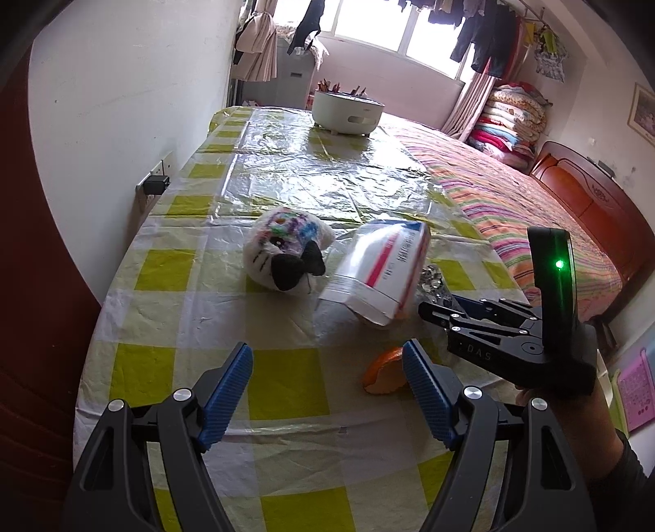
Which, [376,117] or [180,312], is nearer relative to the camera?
[180,312]

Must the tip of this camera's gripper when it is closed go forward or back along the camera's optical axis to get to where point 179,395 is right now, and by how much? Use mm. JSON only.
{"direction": "back", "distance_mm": 61}

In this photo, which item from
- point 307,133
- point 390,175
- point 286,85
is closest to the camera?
point 390,175

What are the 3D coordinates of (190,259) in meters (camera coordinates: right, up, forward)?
(-0.138, 0.018, 0.225)

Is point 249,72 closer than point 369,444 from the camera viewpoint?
No

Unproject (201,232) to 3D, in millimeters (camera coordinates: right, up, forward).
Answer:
(-141, 50, 253)

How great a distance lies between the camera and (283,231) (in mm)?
207

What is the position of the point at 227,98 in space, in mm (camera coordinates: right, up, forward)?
(-632, 1132, 1191)

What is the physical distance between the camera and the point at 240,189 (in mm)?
328

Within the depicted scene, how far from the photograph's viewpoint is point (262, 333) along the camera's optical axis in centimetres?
19.2

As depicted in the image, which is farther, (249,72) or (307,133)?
(249,72)

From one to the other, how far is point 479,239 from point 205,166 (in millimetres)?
503

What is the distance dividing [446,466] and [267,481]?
135mm

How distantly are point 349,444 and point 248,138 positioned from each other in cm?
58.7

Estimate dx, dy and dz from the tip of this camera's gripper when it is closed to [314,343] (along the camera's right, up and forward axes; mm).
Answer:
(-10, -18, 67)

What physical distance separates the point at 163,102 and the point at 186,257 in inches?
25.21

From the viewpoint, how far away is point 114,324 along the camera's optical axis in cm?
15.5

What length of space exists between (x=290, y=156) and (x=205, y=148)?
180mm

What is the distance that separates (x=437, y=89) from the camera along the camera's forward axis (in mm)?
2064

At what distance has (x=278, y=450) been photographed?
13.4cm

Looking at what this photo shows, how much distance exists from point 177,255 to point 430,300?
26.0 cm

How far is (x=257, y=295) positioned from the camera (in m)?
0.216

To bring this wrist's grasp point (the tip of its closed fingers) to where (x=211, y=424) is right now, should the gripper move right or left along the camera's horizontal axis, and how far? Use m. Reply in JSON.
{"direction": "left", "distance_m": 0.038}

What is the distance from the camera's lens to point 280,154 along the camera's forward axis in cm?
44.8

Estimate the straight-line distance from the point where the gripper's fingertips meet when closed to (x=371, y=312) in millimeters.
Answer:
53

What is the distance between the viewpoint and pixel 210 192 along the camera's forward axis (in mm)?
311

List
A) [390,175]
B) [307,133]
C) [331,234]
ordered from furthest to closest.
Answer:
1. [307,133]
2. [390,175]
3. [331,234]
